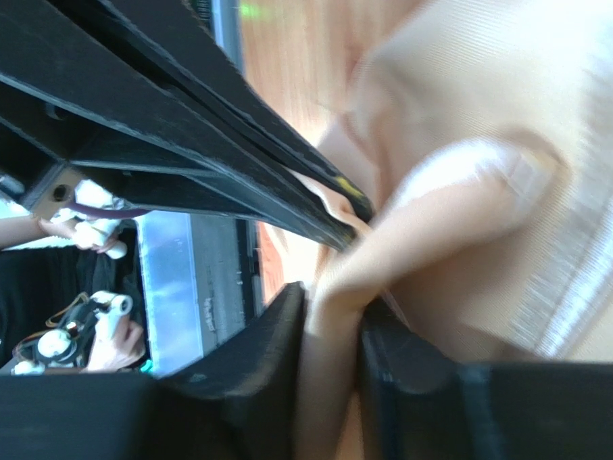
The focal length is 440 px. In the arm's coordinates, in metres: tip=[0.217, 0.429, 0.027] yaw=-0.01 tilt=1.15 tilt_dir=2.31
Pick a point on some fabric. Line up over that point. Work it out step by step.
Fabric: pixel (608, 272)
Spot straight below the gripper: (368, 285)
Gap right in the image ≈ 0.083 m
Gap up in the image ≈ 0.020 m
Image right, in the arm's axes = (cos(yaw), sin(yaw)) = (cos(-0.01), sin(-0.01)) = (1.000, -0.010)
Image up, in the arm's axes = (-sin(yaw), cos(yaw)) = (0.010, 1.000)
Move = gap right × image right + gap up × image up = 0.083 × (1.000, -0.010) + 0.020 × (0.010, 1.000) = (0.083, 0.019) m
Goal = tip + move = (0.217, 0.429) + (0.083, 0.019) = (0.300, 0.448) m
Length of the move = √(0.083² + 0.019²) = 0.085 m
Lined up already (within 0.02 m)? 0.085 ≥ 0.02, so no
